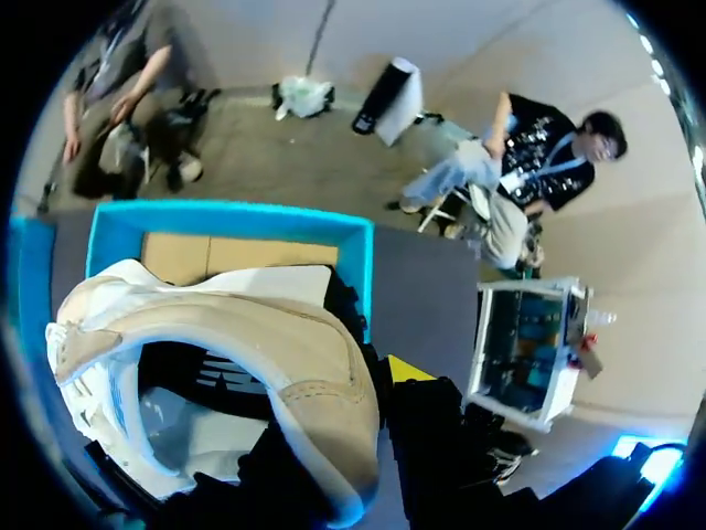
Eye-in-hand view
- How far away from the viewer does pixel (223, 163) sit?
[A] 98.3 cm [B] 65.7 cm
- A
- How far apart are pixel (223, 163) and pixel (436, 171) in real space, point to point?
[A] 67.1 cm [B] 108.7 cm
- B
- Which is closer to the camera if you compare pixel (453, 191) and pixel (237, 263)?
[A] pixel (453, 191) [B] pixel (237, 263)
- B
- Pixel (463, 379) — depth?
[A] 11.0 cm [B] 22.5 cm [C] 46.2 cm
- C
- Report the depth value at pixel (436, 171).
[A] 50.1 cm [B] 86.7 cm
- B
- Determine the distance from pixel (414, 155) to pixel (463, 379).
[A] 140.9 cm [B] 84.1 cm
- A
